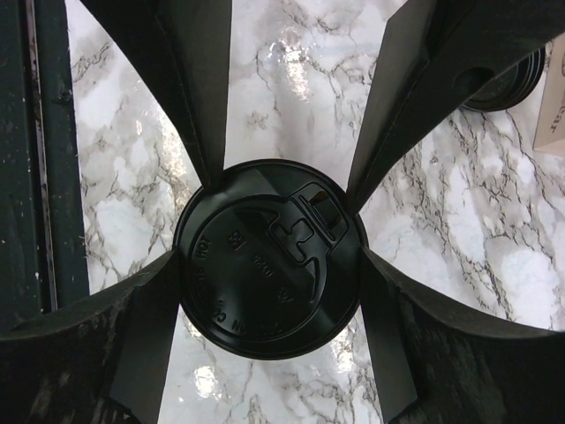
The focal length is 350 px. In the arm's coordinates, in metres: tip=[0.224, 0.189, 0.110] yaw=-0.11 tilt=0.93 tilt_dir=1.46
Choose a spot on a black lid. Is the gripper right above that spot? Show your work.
Black lid: at (269, 243)
Going straight down, the gripper lands at: (270, 259)
Offset right in the picture ~ 0.000 m
Offset up in the picture ~ 0.007 m
Picture right, in the arm's axes = (cos(yaw), sin(yaw)) = (cos(-0.11), sin(-0.11)) = (0.994, -0.110)
Picture up, in the arm's axes = (-sin(yaw), cos(yaw)) = (0.110, 0.994)
Move = offset right * picture right + offset up * picture up = 0.000 * (0.994, -0.110) + 0.007 * (0.110, 0.994) = (0.001, 0.007) m
Goal = tip + move = (0.224, 0.189) + (0.001, 0.007) = (0.225, 0.196) m
Distance to move = sqrt(0.001**2 + 0.007**2) = 0.007 m
Lined up (within 0.02 m)? 0.007 < 0.02, so yes
